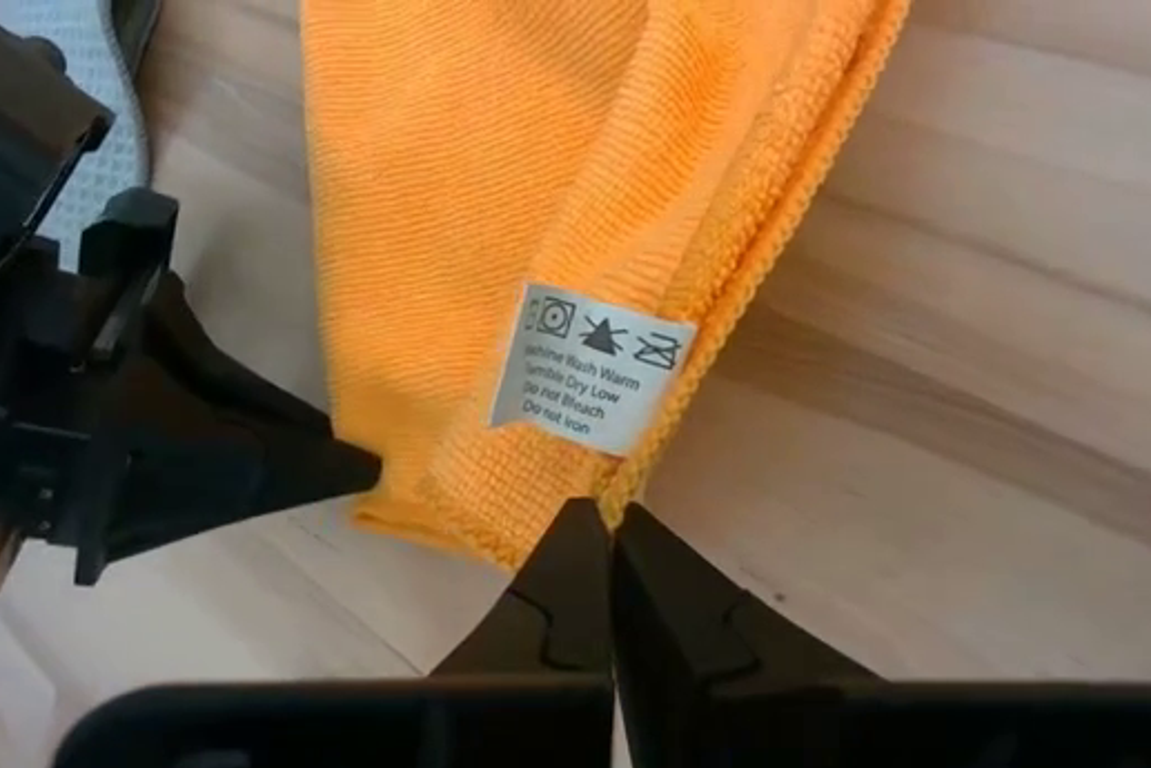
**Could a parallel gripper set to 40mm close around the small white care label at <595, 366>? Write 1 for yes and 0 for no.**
1

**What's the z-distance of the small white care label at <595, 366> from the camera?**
It's 12.3cm away.

